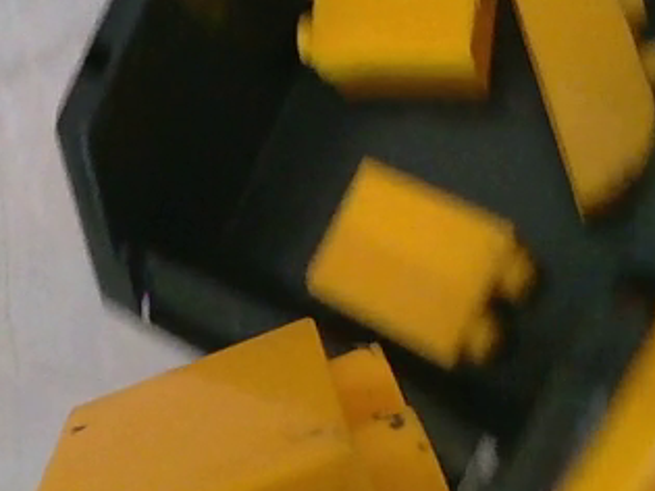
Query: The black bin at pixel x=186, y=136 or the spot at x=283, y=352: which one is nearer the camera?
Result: The spot at x=283, y=352
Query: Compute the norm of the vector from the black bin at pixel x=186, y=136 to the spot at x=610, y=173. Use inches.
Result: About 3.8 inches
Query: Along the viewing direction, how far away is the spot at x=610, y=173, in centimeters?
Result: About 17.9 centimeters
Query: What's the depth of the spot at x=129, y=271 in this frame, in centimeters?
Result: About 19.6 centimeters
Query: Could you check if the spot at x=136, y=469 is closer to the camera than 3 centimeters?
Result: Nope
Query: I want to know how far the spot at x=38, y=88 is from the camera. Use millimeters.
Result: About 269 millimeters
